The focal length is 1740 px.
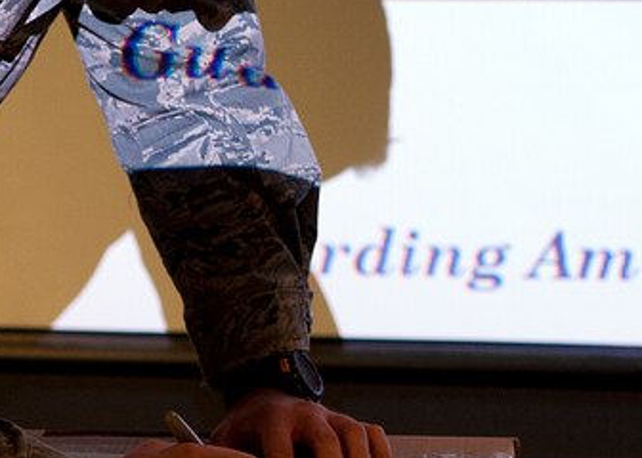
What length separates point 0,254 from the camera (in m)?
2.41

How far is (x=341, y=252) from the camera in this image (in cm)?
237

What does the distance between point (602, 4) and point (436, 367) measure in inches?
21.1

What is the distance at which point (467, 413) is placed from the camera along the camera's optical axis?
7.89 ft

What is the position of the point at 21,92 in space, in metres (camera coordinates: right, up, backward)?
(-0.41, 0.18, -2.34)

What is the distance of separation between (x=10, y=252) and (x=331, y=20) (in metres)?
0.56

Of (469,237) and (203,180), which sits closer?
(203,180)

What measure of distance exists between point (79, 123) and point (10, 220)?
0.17 metres

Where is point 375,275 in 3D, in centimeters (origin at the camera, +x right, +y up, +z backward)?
(7, -6, -238)

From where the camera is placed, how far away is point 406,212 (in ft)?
7.71

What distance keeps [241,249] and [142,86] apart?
16 cm

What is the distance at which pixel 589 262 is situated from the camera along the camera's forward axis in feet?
7.69

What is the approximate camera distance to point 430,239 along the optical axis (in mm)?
2353

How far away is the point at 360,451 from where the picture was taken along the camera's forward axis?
1.28 meters

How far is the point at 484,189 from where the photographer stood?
233 cm

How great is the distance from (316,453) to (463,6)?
113cm

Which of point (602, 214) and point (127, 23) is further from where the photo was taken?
point (602, 214)

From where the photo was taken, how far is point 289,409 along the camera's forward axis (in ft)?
4.28

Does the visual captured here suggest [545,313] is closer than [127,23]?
No

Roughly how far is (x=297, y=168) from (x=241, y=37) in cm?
12

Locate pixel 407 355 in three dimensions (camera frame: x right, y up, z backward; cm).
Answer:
(12, -17, -238)
